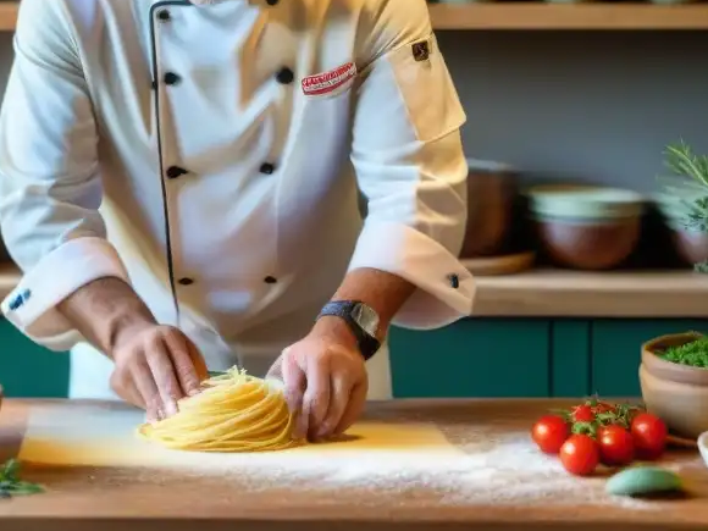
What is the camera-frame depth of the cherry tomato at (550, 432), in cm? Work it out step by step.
Edge pixels: (550, 414), (550, 454)
Real size across the line of sight ≈ 5.0 cm
Size in the image = 454 - 414 = 40 px
Focal length ≈ 1500 px
Distance from the camera = focal length * real size / size in the image = 1500 * 5.0 / 40 = 187.5 cm
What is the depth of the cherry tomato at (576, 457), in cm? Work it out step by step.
Edge pixels: (578, 433), (578, 476)
Real size across the line of sight ≈ 5.0 cm
Size in the image = 476 - 433 = 43 px
Distance from the camera = focal length * real size / size in the image = 1500 * 5.0 / 43 = 174.4 cm
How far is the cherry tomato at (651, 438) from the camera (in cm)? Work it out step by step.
Edge pixels: (647, 411), (647, 459)
Real size across the line of sight ≈ 5.8 cm
Size in the image = 459 - 411 = 48 px
Distance from the camera = focal length * real size / size in the image = 1500 * 5.8 / 48 = 181.2 cm
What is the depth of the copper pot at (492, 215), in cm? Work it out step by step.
Edge pixels: (491, 161), (484, 256)
Real size across the line of sight ≈ 22.4 cm
Size in the image = sqrt((491 - 484)^2 + (256 - 161)^2) = 95 px
Distance from the camera = focal length * real size / size in the image = 1500 * 22.4 / 95 = 353.7 cm
